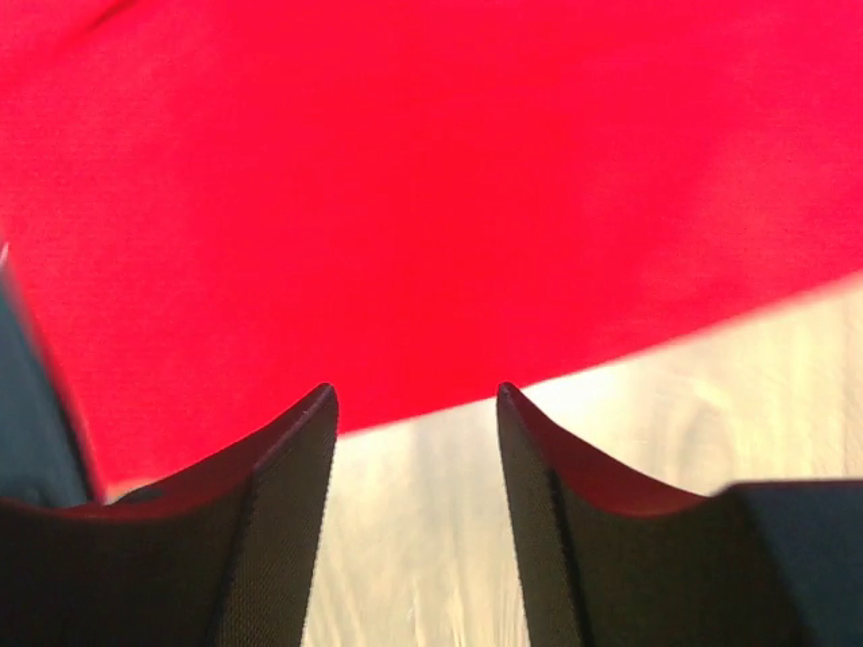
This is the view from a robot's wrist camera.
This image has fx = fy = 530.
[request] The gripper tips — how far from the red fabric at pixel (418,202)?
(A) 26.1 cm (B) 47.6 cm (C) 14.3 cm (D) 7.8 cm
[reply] D
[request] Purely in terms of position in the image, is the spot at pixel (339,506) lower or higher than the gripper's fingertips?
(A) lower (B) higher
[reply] A
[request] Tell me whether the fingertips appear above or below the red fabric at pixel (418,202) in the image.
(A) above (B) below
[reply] B
